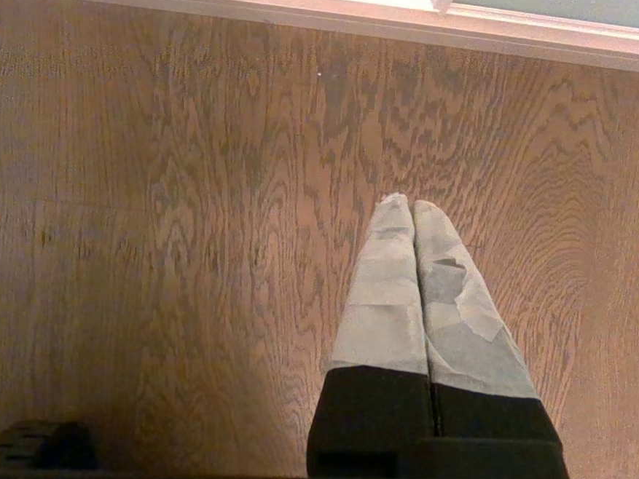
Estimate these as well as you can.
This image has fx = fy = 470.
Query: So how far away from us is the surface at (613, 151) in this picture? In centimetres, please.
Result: 50.6 cm
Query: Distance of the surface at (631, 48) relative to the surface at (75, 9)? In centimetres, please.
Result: 57.4 cm
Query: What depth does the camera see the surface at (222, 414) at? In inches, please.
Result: 22.6 in
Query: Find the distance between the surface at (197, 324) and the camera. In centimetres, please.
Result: 56.2 cm
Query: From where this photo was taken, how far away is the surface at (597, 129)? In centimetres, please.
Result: 50.3 cm
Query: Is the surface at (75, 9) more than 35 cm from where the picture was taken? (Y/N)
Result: Y
